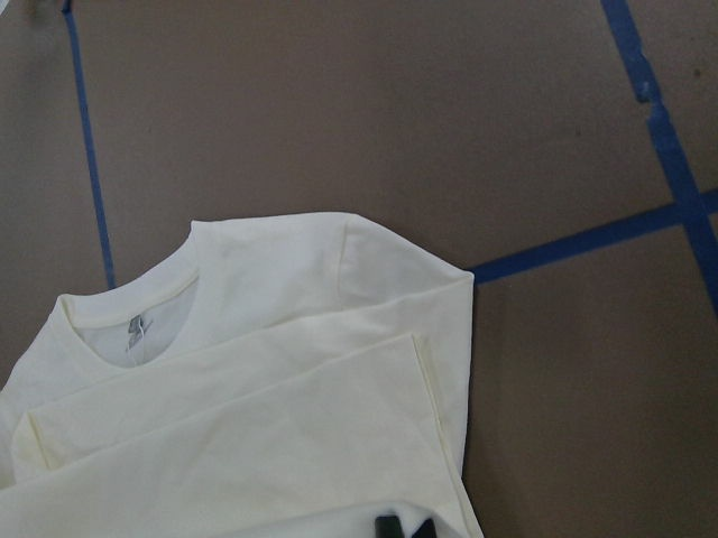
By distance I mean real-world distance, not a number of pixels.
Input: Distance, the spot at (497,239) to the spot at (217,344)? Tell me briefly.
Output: approx 20.5 cm
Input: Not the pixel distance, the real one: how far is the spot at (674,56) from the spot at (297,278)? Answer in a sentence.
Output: They're about 23.4 cm apart.
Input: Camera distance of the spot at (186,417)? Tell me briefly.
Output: Somewhere near 37.3 cm.
